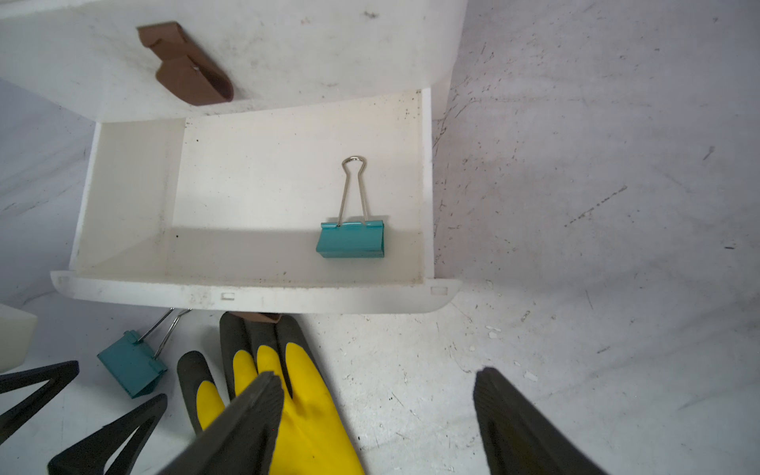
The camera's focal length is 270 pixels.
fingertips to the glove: 0.14 m
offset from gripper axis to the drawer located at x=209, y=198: 0.16 m to the left / 0.00 m up
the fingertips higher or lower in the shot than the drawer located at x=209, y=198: Lower
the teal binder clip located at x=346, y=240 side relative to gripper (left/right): Left
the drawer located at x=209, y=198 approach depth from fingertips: 0.17 m
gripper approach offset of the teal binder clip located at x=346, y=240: 0.12 m
